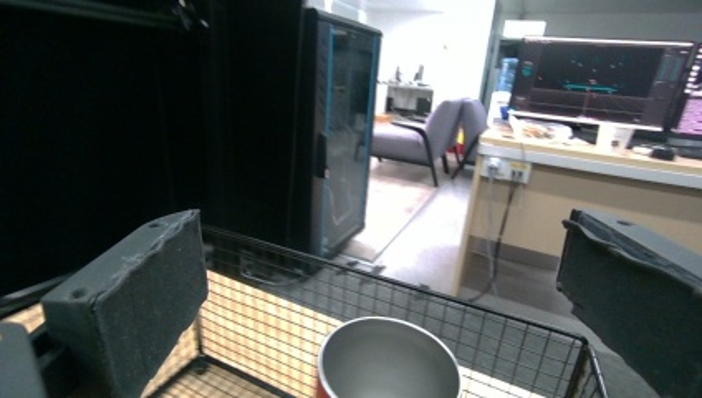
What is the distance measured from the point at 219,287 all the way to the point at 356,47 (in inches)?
56.03

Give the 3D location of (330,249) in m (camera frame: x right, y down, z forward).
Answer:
(-0.103, 0.264, 1.868)

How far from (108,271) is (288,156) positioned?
4.333 ft

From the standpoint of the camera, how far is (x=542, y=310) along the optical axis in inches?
61.51

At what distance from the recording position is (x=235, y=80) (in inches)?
53.04

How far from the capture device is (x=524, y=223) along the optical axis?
4.604 feet

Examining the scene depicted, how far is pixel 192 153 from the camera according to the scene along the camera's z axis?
55.17 inches

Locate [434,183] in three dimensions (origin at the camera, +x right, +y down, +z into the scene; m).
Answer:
(0.765, -0.139, 3.269)

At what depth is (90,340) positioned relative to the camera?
55mm

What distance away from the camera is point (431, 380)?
237 mm

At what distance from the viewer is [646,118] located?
1.456 m

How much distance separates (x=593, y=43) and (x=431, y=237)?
1253 millimetres

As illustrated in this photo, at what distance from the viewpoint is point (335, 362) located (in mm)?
238

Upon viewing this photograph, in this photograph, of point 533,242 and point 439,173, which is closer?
point 533,242

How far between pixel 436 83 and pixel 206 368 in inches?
187.14

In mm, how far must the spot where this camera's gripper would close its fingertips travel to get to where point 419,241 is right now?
2106

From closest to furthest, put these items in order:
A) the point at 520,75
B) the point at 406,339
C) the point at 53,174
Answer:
the point at 406,339 < the point at 53,174 < the point at 520,75

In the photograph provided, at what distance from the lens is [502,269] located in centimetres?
188.6

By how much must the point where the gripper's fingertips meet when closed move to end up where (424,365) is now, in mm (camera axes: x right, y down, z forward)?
(41, 105, 128)

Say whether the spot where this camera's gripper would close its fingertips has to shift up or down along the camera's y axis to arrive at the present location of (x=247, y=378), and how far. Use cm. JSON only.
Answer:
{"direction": "down", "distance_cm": 17.5}

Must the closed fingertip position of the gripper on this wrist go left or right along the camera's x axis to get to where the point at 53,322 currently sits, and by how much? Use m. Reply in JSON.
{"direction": "left", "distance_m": 0.054}

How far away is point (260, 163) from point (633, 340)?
141.3 cm

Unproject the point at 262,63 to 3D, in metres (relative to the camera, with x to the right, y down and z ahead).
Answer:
(-0.316, -0.484, 1.291)

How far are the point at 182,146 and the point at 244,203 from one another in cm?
32.1

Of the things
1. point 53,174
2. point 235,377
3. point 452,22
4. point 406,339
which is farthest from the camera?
point 452,22

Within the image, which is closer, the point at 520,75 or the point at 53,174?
the point at 53,174

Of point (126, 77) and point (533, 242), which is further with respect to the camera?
point (533, 242)
